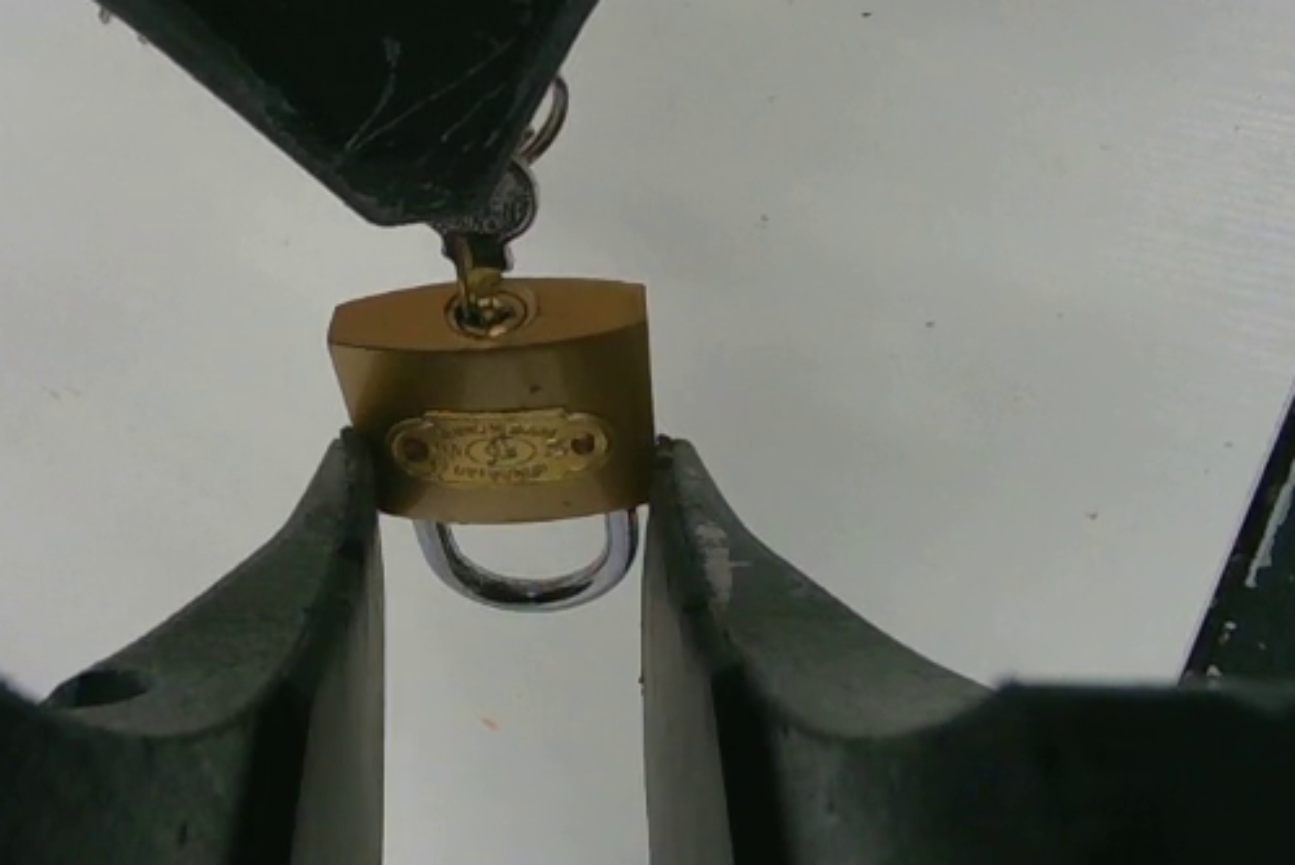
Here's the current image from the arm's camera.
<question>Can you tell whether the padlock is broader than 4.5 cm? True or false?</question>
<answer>False.</answer>
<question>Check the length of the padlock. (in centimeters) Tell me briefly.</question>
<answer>The overall length of the padlock works out to 3.4 cm.</answer>
